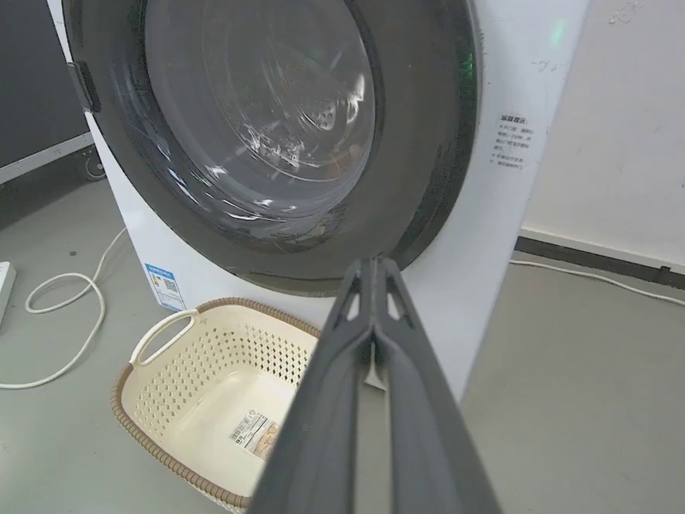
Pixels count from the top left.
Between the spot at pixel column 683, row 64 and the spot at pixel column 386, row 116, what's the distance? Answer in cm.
67.7 centimetres

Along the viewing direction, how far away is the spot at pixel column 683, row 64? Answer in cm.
61.8 centimetres

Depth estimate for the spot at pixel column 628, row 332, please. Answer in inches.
29.5 inches

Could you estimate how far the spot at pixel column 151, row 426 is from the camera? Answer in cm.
55.5 centimetres

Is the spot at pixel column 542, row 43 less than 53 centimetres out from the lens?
Yes

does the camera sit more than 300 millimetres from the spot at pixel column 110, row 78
Yes

